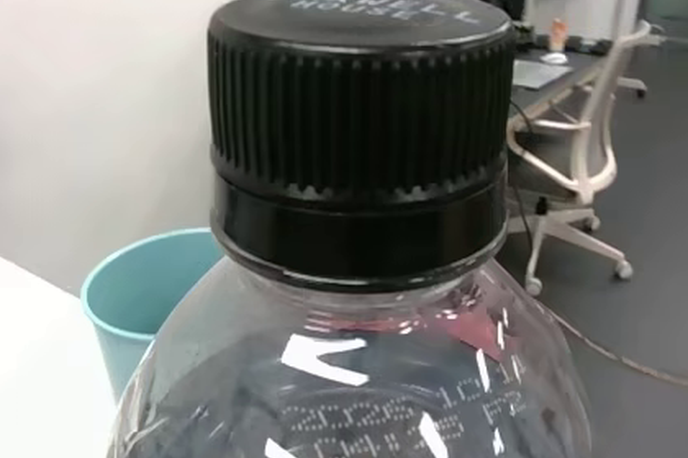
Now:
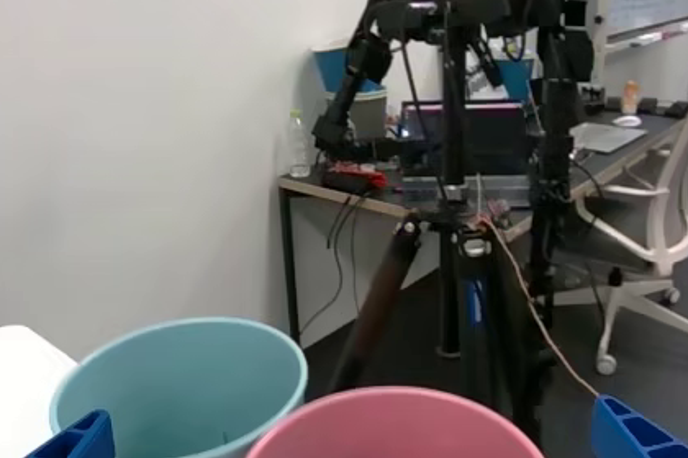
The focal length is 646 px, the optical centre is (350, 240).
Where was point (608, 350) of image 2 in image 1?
[535, 274]
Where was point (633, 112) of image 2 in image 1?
[560, 49]
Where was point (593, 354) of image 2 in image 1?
[523, 277]
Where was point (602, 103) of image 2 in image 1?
[531, 41]
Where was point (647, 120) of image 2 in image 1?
[573, 57]
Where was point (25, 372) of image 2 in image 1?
[7, 296]
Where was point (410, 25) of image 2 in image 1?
out of view
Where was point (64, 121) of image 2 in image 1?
[7, 57]
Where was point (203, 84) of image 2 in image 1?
[146, 19]
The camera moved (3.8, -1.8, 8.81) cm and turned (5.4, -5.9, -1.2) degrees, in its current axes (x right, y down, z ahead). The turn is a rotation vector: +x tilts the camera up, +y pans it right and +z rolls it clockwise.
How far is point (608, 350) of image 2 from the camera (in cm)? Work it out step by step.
In image 1: (535, 274)
Lens distortion: small
Without the rotation = (535, 274) rotated by (-5.4, 5.9, 1.2) degrees = (610, 343)
Shift in y = 343 - 350 = -7 px, too small to triangulate
Estimated depth ~ 230.9 cm
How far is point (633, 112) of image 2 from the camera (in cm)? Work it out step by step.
In image 1: (560, 49)
Lens distortion: small
Without the rotation = (560, 49) rotated by (-5.4, 5.9, 1.2) degrees = (634, 113)
Shift in x = 634 - 633 = 1 px, too small to triangulate
Estimated depth ~ 256.7 cm
